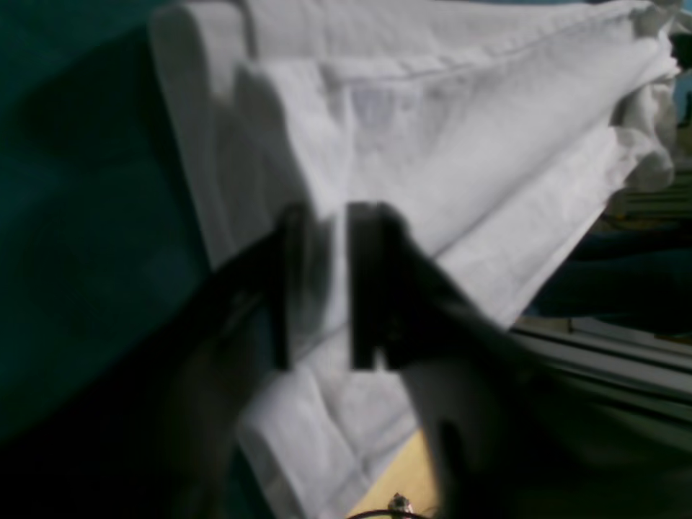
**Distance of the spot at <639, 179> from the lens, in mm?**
around 393 mm

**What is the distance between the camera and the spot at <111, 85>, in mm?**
around 106 mm

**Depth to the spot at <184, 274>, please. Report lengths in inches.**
around 4.8 in

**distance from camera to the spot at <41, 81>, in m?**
around 0.096 m

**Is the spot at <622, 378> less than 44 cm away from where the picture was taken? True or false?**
true

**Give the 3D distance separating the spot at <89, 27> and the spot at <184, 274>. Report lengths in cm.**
around 7.1 cm

